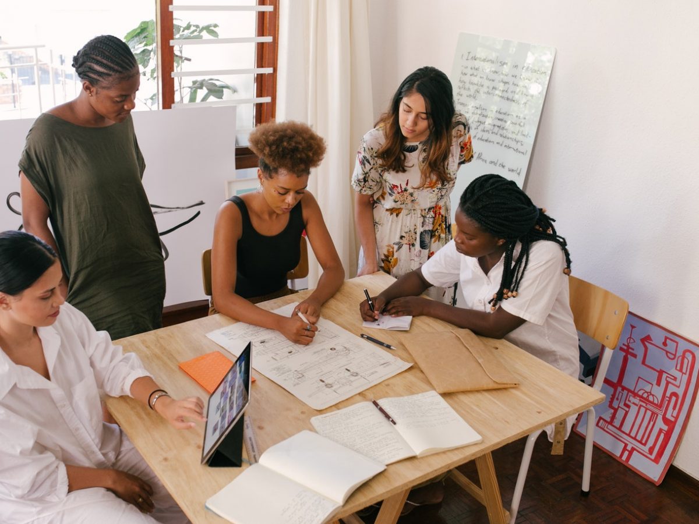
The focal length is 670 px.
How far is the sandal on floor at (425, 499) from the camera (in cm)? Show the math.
Edges: (401, 513), (443, 483)
Real size across the view ≈ 18.5 cm
Size in the image = √((443 - 401)² + (513 - 483)²) = 52 px
Depth = focal length · real size / size in the image = 670 · 18.5 / 52 = 238.4 cm
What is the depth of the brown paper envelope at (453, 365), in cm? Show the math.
Edges: (403, 337), (518, 383)
Real size across the view ≈ 35.2 cm
Size in the image = √((518 - 403)² + (383 - 337)²) = 124 px
Depth = focal length · real size / size in the image = 670 · 35.2 / 124 = 190.2 cm
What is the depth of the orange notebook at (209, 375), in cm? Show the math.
Edges: (180, 362), (213, 391)
Real size across the view ≈ 12.0 cm
Size in the image = √((213 - 180)² + (391 - 362)²) = 44 px
Depth = focal length · real size / size in the image = 670 · 12.0 / 44 = 182.7 cm
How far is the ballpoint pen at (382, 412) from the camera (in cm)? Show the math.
Edges: (372, 400), (395, 425)
Real size across the view ≈ 8.5 cm
Size in the image = √((395 - 372)² + (425 - 400)²) = 34 px
Depth = focal length · real size / size in the image = 670 · 8.5 / 34 = 167.5 cm
